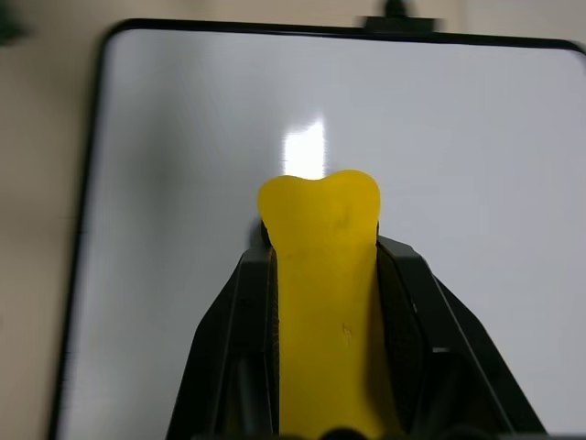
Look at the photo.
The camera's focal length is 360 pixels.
Seen from the camera, pixel (281, 267) lies at a depth of 3.6 inches.
The camera is separated from pixel (220, 325) by 2.7 inches.
Pixel (220, 325) lies at a distance from pixel (119, 141) of about 3.0 inches.
Measured from the camera, pixel (253, 65) is 5.1 inches away.
The distance from the camera to pixel (135, 317) is 4.0 inches.
Seen from the camera, pixel (138, 256) lies at a depth of 4.2 inches.
The distance of pixel (281, 267) from pixel (135, 317) is about 1.8 inches.
